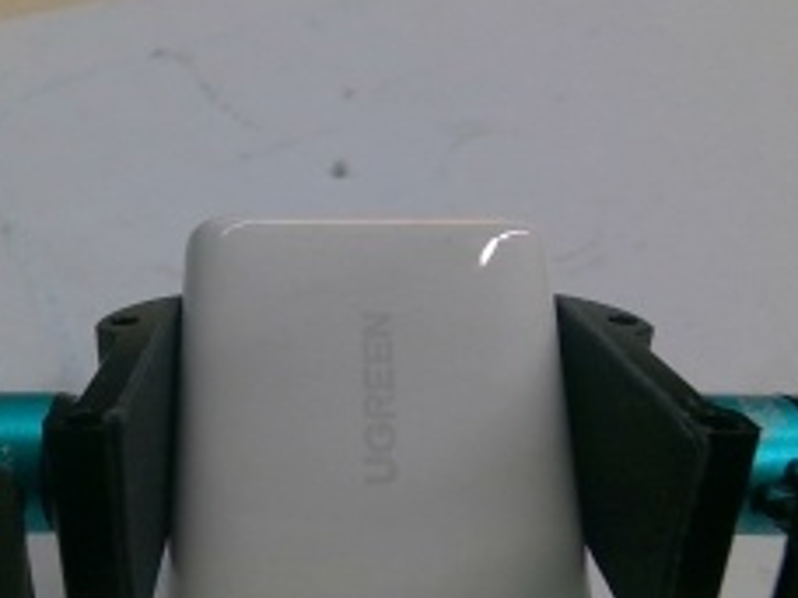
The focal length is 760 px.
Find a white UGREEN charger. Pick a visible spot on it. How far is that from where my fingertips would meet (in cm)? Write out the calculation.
Where the fingertips would meet: at (362, 400), depth ≈ 11.4 cm
White UGREEN charger: at (376, 491), depth ≈ 9.2 cm
Ahead = object depth − fingertip depth = 9.2 − 11.4 = -2.2 cm
Right of the fingertips ≈ 0.0 cm
Down from the fingertips ≈ 1.0 cm
Straight-line distance = √(ahead² + right² + down²) = √((-2.2)² + 0.0² + 1.0²) = 2.4 cm
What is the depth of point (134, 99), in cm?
22.3
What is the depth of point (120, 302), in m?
0.19
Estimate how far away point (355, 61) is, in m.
0.24
